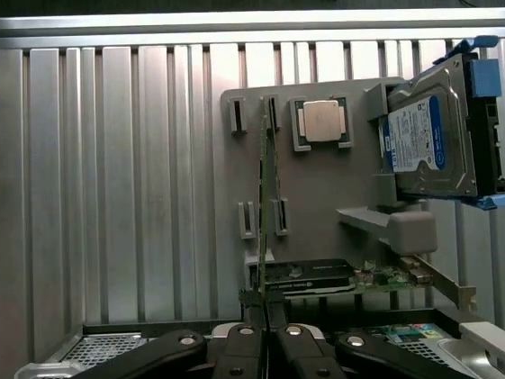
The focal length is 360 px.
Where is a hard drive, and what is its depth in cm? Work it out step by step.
Location: (438, 136)
Opposite edges: (438, 65), (444, 197)
Apparent size = √((444 - 438)² + (197 - 65)²) = 132 px
Real size ≈ 10.2 cm
Distance from the camera = focal length × real size / apparent size = 360 × 10.2 / 132 = 27.8 cm
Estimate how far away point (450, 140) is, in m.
0.262
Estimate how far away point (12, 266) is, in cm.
37.9
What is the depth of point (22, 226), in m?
0.382
